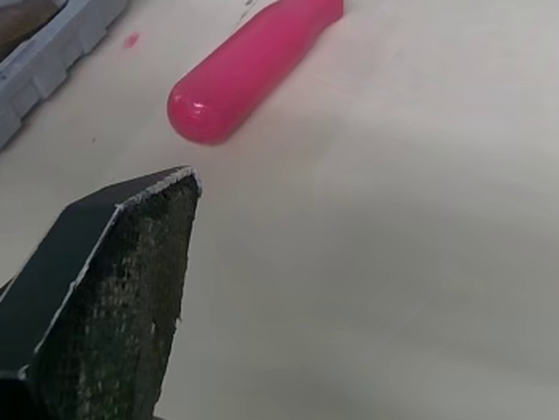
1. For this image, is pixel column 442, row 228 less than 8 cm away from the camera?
no
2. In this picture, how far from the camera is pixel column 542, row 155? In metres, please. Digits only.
0.201
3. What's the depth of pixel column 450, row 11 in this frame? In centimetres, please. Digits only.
24.9
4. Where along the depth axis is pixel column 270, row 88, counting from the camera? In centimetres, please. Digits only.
22.7
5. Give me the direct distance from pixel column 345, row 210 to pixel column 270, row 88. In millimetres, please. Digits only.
58
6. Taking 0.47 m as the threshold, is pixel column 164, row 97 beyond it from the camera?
no
